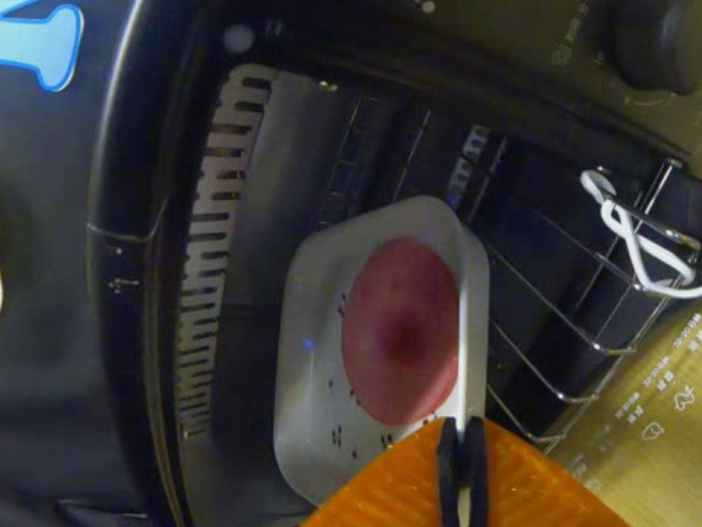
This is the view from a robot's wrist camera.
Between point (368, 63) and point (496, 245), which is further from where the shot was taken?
It would be point (496, 245).
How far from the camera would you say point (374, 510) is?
Depth: 0.095 m.
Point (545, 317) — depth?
Depth: 0.161 m.
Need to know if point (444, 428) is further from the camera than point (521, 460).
yes
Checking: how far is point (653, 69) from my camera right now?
Estimated at 0.077 m.
